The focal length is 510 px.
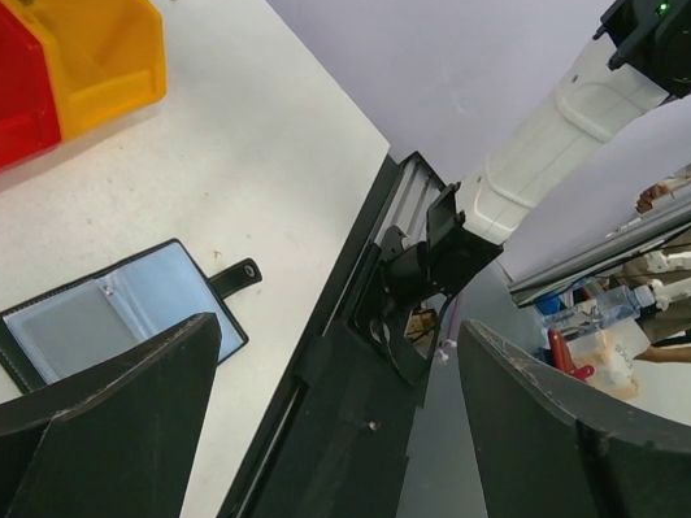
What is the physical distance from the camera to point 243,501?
36.0 cm

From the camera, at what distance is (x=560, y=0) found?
2.114ft

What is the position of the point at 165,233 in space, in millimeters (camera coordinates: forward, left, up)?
(414, 145, 21)

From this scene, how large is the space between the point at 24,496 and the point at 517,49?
754 mm

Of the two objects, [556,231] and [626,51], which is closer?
[626,51]

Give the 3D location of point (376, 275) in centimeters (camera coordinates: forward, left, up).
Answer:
(58.5, -3.5, -2.0)

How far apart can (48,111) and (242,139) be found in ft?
0.743

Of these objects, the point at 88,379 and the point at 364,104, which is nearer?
the point at 88,379

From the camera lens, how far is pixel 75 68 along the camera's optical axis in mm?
420

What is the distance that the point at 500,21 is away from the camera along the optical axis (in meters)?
0.678

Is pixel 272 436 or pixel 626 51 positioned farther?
pixel 272 436

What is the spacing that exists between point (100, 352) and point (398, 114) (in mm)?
597

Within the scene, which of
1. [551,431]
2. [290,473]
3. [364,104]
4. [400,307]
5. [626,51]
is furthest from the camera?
[364,104]

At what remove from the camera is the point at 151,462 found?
0.103m

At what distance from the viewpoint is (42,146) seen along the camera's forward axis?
0.334 m

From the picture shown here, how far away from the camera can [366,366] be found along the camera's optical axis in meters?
0.515

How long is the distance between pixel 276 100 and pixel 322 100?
0.334 feet

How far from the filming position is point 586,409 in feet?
0.263

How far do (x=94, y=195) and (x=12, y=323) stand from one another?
0.391 ft

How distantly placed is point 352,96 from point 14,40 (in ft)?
1.792

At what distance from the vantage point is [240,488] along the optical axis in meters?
0.363

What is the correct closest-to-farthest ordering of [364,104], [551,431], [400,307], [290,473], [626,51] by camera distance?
1. [551,431]
2. [626,51]
3. [290,473]
4. [400,307]
5. [364,104]

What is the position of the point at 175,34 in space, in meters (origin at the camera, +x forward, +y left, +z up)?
(0.537, 0.177, 0.234)
